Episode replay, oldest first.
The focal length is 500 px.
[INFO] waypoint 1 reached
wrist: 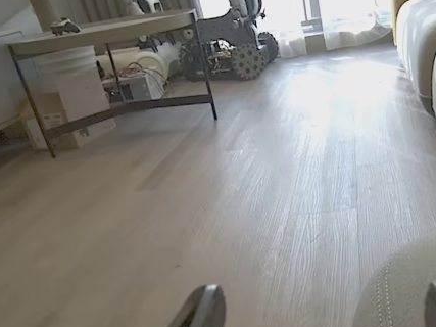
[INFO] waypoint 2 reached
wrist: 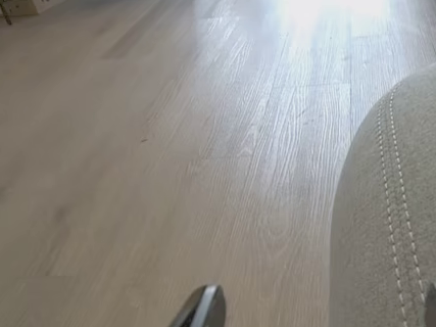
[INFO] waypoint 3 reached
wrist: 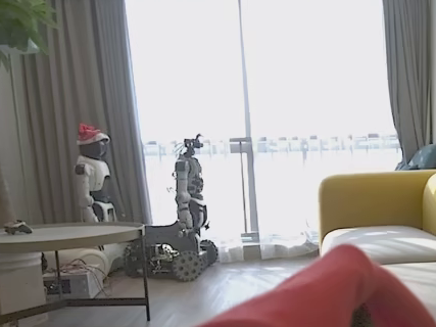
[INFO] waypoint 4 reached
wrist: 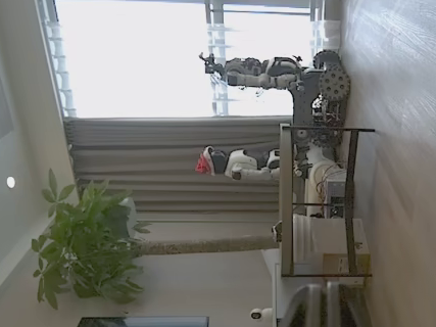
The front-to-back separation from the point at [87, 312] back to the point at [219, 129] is 0.69 meters.
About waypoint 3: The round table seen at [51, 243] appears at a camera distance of 2.19 meters.
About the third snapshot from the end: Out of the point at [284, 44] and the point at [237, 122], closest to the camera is the point at [237, 122].
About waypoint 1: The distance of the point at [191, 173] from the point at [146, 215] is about 0.30 meters.
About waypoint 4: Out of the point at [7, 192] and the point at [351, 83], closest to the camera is the point at [351, 83].
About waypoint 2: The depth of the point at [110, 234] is 0.80 meters.
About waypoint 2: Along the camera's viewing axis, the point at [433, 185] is 0.20 meters out.
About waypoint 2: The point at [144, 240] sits 0.77 meters from the camera.
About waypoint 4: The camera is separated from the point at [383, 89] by 2.13 meters.
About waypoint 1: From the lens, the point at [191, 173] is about 1.72 meters away.
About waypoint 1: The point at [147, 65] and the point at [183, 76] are 0.52 meters apart.
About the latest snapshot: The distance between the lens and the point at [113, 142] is 3.99 meters.
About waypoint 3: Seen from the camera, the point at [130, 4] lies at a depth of 4.05 meters.
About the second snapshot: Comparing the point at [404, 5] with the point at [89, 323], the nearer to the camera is the point at [89, 323].
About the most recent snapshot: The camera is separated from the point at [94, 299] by 3.24 meters.
